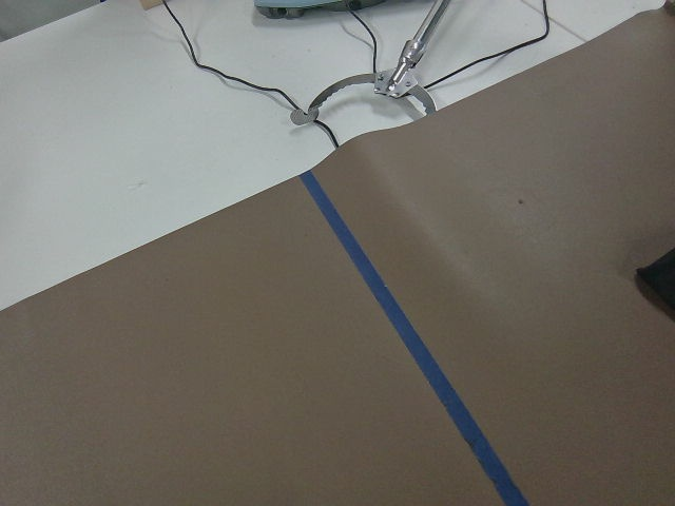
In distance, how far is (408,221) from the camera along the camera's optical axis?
354 mm

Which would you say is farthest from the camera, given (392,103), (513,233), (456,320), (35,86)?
(35,86)

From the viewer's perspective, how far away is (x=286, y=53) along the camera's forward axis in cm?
68.3

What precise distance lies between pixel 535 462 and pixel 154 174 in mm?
501

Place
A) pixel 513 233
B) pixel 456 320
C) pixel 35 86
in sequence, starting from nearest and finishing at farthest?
pixel 456 320
pixel 513 233
pixel 35 86

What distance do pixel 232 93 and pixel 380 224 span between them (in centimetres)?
39.0

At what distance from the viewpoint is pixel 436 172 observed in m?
0.377

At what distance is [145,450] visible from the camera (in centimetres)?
29.1

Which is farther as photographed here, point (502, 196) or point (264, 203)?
point (264, 203)

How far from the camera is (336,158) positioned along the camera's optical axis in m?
0.398

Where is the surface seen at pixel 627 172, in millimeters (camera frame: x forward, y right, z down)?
(349, 206, -60)

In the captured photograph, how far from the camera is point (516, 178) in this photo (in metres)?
0.361

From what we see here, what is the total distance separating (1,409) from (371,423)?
0.801 ft

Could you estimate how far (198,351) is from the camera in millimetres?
322

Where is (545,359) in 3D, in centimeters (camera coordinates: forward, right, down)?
(28.3, 12.0, 6.0)

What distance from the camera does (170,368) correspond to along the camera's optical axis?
31.8 cm

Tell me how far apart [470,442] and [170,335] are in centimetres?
20.2

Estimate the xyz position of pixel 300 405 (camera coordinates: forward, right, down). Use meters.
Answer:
(0.292, -0.023, 0.089)

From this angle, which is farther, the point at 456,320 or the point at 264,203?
the point at 264,203

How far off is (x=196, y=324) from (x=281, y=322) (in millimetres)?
59

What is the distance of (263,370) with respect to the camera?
30.8 cm

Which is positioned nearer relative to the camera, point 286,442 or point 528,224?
point 286,442
